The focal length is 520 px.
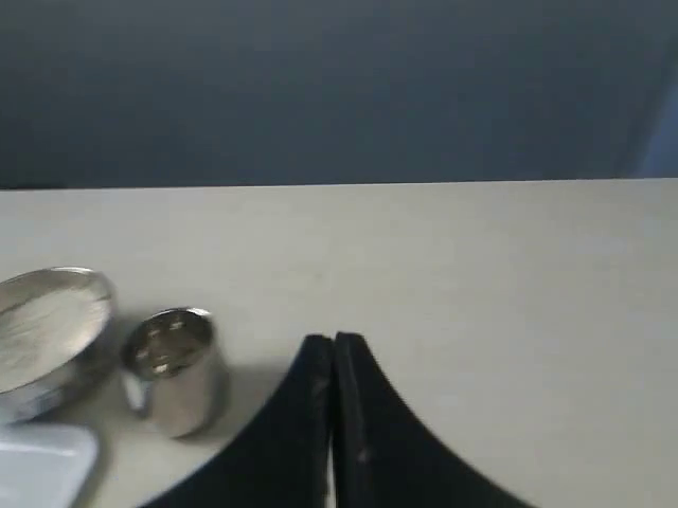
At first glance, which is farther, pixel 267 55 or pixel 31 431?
pixel 267 55

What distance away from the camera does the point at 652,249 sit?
1.637 ft

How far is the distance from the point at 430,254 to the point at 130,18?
1.840 ft

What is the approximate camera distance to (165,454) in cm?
37.8

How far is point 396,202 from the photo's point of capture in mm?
592

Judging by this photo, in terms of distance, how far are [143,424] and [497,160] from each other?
0.683 meters

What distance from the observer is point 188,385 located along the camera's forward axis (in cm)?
35.9

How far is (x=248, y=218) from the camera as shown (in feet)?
1.943

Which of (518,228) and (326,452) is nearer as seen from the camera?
(326,452)

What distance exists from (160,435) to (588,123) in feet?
2.480

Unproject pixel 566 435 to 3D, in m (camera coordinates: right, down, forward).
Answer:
(0.158, 0.140, 0.364)

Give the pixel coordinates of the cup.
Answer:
[175, 369]

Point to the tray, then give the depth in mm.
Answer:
(42, 460), 380 mm

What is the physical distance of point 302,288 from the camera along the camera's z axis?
0.498m

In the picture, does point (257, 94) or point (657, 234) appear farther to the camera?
point (257, 94)

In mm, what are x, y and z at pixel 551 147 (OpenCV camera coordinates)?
(349, -139, 856)

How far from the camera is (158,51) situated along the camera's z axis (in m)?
0.782

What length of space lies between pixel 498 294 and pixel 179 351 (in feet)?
0.908

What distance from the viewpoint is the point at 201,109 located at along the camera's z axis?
839 millimetres
